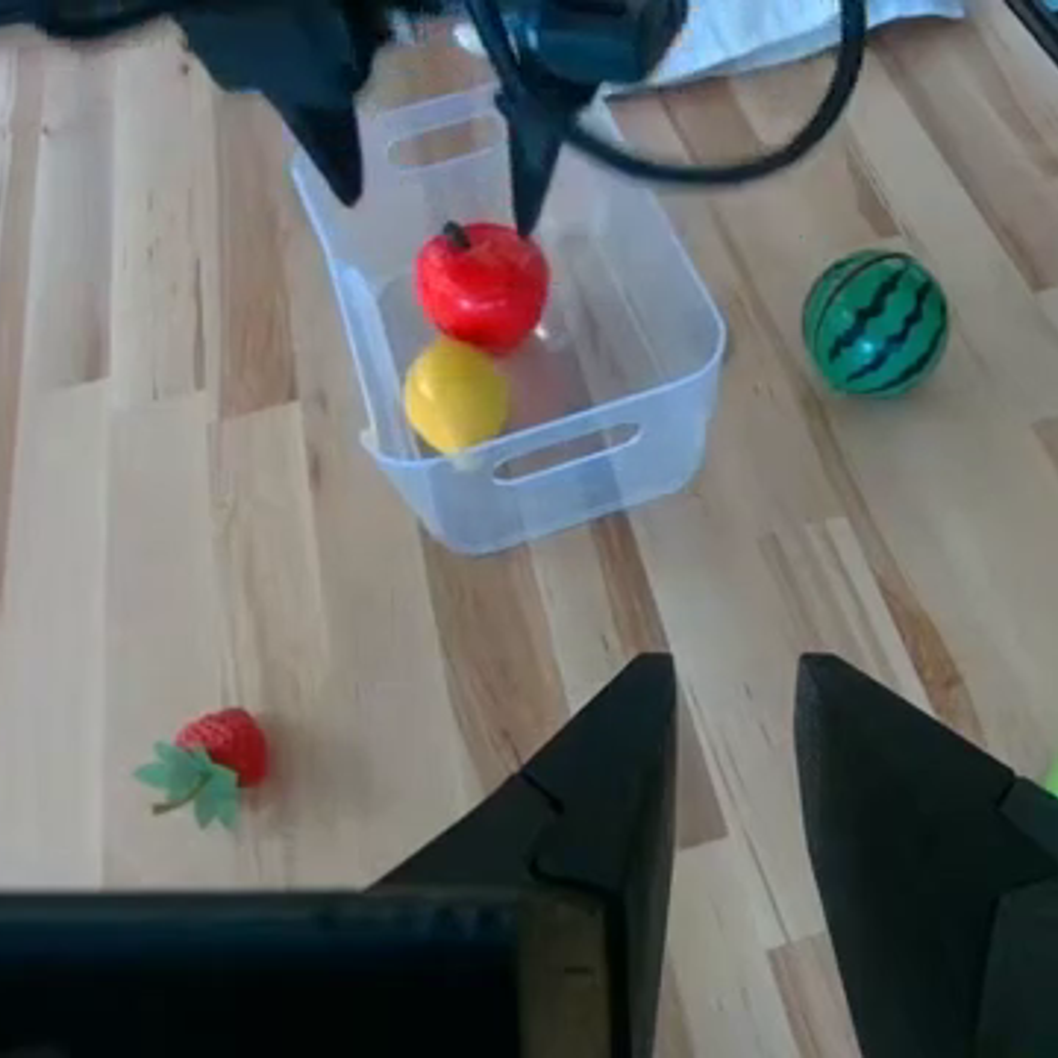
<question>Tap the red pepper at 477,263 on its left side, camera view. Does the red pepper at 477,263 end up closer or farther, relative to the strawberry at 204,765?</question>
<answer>Farther.</answer>
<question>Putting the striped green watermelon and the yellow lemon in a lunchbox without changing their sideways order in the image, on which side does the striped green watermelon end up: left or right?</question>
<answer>Right.</answer>
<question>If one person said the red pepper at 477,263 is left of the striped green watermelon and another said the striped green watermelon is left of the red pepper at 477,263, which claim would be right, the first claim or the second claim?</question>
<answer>The first claim.</answer>
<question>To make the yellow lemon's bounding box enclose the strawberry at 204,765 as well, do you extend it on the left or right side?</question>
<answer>Left.</answer>
